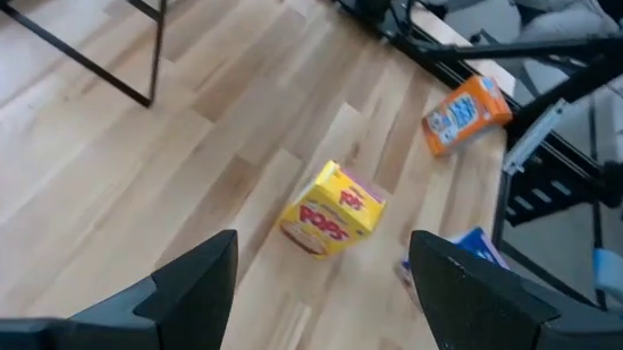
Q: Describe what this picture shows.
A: A black two-fingered gripper points toward a small yellow Pops box on a light wood surface, with an orange box and a partly hidden blue one nearby and black metal equipment around the edges.
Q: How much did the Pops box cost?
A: The photo doesn't show its price.
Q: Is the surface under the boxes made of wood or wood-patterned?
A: Yes, it looks like wood.
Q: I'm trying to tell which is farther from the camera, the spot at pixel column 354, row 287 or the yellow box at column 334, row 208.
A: spot at pixel column 354, row 287
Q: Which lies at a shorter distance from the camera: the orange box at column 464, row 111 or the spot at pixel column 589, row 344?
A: spot at pixel column 589, row 344
